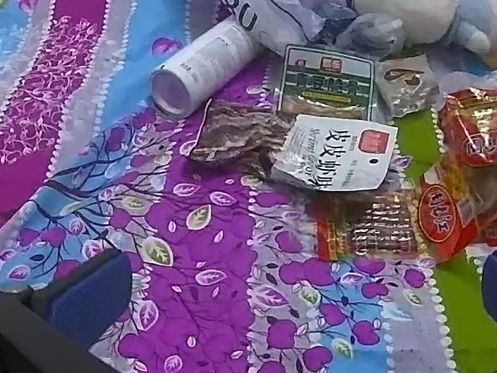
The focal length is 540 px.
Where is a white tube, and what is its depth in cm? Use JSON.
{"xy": [219, 55], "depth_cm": 56.7}
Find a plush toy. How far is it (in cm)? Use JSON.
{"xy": [483, 13], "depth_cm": 63.1}
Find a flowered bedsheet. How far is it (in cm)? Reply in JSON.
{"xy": [6, 149], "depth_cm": 46.5}
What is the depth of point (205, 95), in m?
0.550
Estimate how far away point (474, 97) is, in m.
0.469
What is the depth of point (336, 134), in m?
0.521
